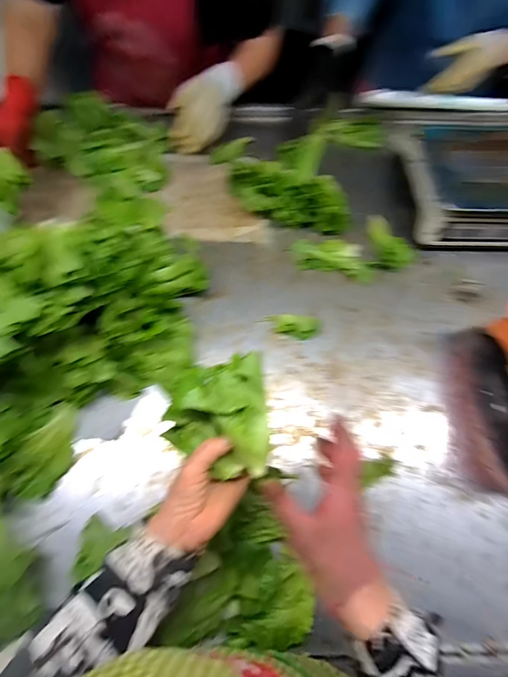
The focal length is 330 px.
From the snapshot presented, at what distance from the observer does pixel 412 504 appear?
1.601 feet

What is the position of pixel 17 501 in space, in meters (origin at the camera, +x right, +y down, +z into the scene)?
(-0.329, 0.228, 0.467)

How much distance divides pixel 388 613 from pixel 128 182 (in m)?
0.80

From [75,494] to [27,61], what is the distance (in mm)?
810

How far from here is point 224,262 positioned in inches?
25.32

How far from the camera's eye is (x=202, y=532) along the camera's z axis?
13.47 inches

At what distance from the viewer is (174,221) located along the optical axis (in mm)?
720

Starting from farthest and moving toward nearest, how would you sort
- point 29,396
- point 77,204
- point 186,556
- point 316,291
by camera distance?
point 77,204
point 316,291
point 29,396
point 186,556

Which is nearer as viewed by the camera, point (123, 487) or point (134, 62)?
point (123, 487)

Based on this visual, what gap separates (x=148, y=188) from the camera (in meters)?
0.72

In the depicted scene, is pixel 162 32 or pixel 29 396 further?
pixel 162 32

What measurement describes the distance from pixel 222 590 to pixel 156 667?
205 millimetres

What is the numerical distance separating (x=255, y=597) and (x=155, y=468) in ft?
0.70

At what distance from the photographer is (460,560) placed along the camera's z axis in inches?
18.18

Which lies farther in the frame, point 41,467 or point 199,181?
point 199,181

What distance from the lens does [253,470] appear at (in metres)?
0.36

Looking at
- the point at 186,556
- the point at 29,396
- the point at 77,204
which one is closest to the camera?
the point at 186,556

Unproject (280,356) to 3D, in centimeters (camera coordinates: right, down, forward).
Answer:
(4.5, 3.1, 58.3)

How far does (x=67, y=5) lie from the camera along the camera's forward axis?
0.62m

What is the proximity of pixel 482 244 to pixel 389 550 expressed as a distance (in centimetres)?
59.2

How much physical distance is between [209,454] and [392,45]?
3.656 feet

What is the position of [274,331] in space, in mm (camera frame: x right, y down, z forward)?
(35, -13, 592)

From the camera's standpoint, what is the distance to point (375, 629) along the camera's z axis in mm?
268
